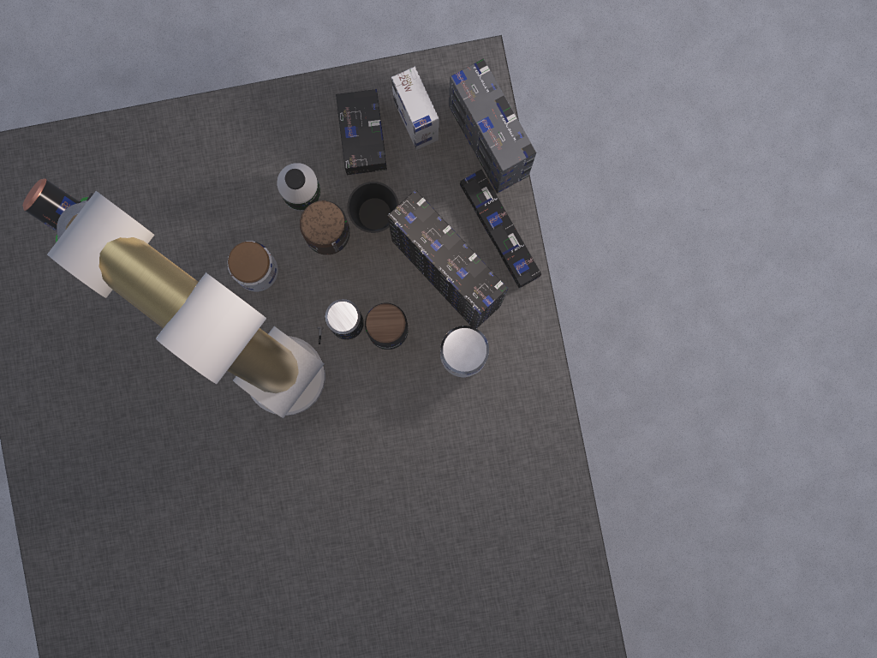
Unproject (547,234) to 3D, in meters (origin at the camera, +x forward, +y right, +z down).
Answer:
(3.597, 0.218, -0.189)

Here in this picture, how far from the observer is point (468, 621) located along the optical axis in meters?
2.799

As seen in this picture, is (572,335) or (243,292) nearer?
(243,292)

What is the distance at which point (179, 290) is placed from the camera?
7.248 feet

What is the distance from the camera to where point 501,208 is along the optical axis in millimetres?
2801

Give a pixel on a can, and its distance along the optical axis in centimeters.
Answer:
(464, 351), 271.8 centimeters

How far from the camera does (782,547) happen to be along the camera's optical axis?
3554 millimetres

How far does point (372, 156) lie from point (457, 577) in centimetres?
66.9

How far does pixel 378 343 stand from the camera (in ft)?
8.917

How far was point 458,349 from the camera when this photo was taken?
2719 millimetres

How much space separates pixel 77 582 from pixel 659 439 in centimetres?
127.3

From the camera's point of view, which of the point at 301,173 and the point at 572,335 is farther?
the point at 572,335

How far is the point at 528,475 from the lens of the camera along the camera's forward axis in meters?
2.815

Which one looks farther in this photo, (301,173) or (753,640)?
(753,640)

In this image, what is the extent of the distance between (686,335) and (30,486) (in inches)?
54.72

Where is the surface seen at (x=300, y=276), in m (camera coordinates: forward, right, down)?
(2.836, -0.218, -0.083)

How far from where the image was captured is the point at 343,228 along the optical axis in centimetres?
272.0

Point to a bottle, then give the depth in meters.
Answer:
[298, 186], 2.703 meters

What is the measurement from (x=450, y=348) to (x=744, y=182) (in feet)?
3.664
